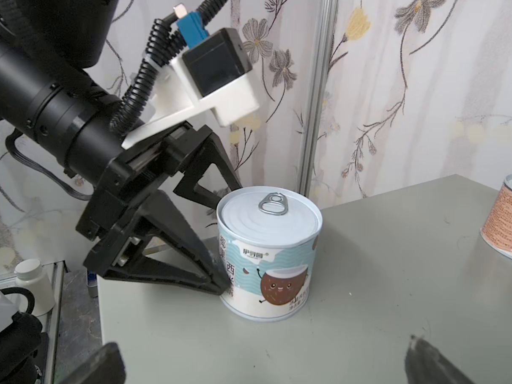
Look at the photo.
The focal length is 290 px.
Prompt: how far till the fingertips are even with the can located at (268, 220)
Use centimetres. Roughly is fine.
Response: Around 11 centimetres forward.

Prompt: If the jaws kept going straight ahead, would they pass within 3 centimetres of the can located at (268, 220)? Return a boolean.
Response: true

